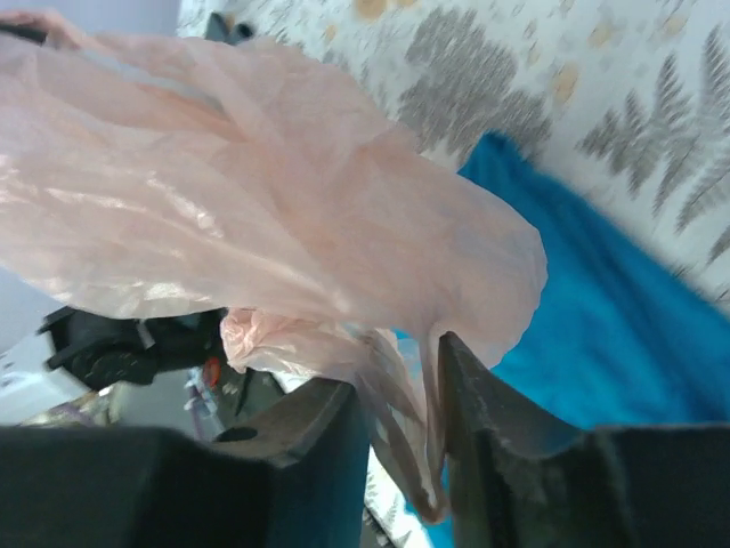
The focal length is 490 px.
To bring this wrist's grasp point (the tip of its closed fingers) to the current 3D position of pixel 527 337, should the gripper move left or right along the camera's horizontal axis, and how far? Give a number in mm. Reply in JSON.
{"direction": "right", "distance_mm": 69}

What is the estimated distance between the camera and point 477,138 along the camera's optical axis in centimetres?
28.4

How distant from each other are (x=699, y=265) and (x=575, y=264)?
5.1 centimetres

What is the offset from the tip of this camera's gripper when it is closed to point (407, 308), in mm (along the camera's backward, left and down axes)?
(10, 0, -10)

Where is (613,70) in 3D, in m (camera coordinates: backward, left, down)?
(-0.221, -0.116, -0.095)

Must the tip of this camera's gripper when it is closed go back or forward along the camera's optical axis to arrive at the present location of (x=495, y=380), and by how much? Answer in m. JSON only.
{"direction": "back", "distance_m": 0.049}

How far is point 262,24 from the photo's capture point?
1.550 feet

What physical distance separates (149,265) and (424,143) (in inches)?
8.61

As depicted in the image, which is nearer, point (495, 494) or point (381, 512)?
point (495, 494)

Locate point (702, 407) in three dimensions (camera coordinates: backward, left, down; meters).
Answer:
(-0.184, -0.135, 0.053)

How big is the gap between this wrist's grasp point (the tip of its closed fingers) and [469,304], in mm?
23

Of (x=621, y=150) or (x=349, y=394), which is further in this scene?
(x=621, y=150)

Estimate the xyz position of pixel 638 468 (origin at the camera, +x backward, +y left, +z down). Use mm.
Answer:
(-30, -18, 13)

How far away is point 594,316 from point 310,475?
0.191 meters

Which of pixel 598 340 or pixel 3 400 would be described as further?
pixel 3 400

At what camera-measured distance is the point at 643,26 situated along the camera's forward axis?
209 mm

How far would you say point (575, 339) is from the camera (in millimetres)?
223

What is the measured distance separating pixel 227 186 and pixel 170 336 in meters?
0.437

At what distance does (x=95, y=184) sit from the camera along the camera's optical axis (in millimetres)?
138

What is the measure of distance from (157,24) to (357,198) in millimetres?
644

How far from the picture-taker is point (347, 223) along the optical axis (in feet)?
0.465

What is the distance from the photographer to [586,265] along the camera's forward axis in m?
0.222

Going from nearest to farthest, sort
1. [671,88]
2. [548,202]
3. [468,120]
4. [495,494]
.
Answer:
[495,494] < [671,88] < [548,202] < [468,120]

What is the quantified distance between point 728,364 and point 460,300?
0.122 meters

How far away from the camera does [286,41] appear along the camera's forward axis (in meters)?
0.440

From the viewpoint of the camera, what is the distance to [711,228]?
192 mm

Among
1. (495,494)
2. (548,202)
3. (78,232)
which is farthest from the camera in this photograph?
(548,202)
